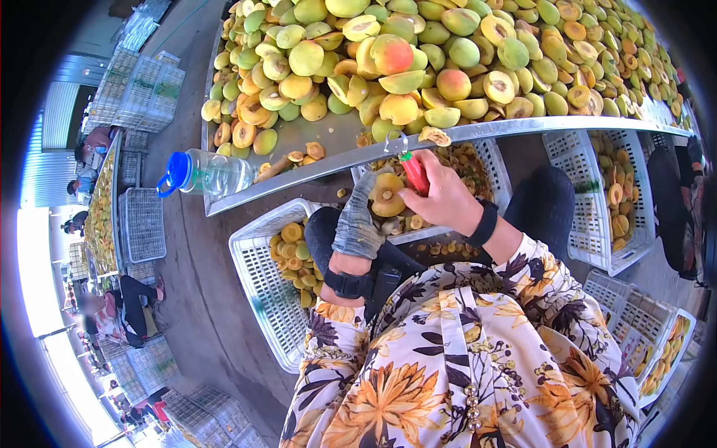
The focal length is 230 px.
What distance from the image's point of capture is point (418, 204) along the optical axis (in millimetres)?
283

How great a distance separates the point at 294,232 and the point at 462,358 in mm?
740

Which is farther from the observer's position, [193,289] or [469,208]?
[193,289]

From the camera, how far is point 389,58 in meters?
0.260

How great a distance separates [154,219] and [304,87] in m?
1.608

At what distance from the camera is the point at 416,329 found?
0.269 meters

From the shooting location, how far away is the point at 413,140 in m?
0.353

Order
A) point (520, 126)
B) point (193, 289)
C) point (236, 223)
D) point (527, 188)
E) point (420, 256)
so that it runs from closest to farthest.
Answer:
point (520, 126) < point (527, 188) < point (420, 256) < point (236, 223) < point (193, 289)

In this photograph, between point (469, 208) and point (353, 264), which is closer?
point (469, 208)

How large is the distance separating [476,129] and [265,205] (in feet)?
2.957

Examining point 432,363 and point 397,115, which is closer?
point 432,363

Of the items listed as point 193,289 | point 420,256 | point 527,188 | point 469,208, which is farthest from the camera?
point 193,289

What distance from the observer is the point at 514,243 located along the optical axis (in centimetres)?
24.5

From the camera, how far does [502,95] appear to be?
0.955 ft

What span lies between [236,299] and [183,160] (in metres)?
0.986

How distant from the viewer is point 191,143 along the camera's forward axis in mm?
1088

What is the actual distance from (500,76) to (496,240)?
28.3 cm

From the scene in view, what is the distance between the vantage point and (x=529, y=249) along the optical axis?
0.241m

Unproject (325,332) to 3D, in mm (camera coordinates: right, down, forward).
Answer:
(-63, 146, 306)

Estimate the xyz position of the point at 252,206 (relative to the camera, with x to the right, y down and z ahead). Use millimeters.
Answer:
(-535, -114, 957)

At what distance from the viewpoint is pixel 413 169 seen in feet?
0.897

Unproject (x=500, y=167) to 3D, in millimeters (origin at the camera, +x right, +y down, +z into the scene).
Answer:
(302, -146, 454)

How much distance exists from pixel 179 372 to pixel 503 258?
8.944ft
